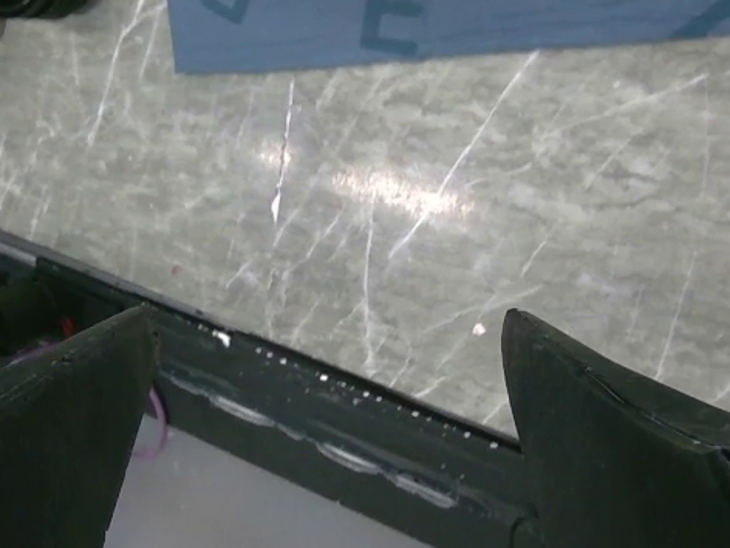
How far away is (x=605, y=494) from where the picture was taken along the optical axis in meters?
0.09

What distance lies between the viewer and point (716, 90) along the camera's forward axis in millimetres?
334

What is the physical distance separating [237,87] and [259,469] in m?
0.34

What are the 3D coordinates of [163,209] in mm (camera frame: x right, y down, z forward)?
(-174, -55, 517)

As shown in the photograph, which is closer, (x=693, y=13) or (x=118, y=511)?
(x=693, y=13)

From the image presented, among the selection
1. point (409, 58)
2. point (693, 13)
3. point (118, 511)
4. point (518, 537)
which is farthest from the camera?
point (118, 511)

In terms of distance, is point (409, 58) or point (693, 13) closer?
point (693, 13)

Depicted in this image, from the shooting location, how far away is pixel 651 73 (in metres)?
0.34

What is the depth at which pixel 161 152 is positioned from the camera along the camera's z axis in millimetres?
499

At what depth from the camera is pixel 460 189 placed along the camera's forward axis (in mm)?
408

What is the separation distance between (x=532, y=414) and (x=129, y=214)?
483mm

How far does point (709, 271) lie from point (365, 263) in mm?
223

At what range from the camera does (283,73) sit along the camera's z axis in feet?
1.42

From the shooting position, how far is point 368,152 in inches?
16.77

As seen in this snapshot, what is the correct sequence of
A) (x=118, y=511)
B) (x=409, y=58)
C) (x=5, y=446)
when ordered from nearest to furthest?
(x=5, y=446)
(x=409, y=58)
(x=118, y=511)

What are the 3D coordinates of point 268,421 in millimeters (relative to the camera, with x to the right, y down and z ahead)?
(-85, 129, 535)

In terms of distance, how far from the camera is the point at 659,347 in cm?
38.9

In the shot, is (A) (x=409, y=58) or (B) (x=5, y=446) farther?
(A) (x=409, y=58)

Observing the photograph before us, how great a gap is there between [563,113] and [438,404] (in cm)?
22.9

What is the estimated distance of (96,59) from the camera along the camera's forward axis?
19.54 inches

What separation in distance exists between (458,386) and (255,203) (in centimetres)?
20.9

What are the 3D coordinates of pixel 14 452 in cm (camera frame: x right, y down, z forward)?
(-5.1, 2.6, 8.8)

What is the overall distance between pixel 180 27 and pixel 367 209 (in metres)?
0.20
